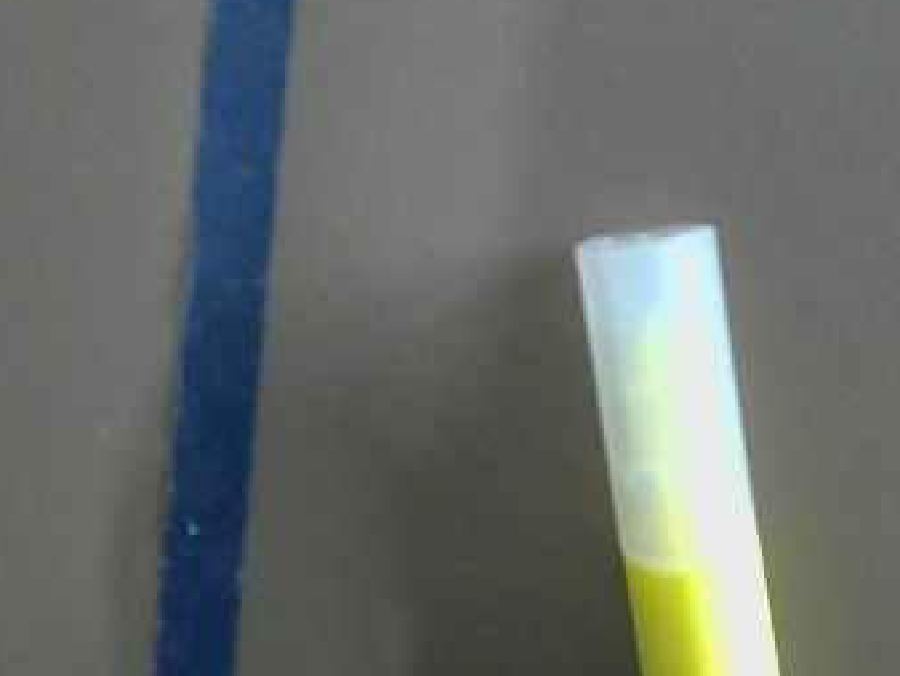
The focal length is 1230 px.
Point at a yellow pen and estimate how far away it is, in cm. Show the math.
Pixel: (651, 283)
Edge pixels: (624, 555), (756, 536)
Apparent size = sqrt((756 - 624)^2 + (555 - 536)^2) = 133 px
Real size ≈ 1.5 cm
Distance from the camera = focal length * real size / apparent size = 1230 * 1.5 / 133 = 13.9 cm
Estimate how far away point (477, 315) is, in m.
0.145
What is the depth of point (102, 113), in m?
0.145
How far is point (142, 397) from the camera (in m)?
0.148
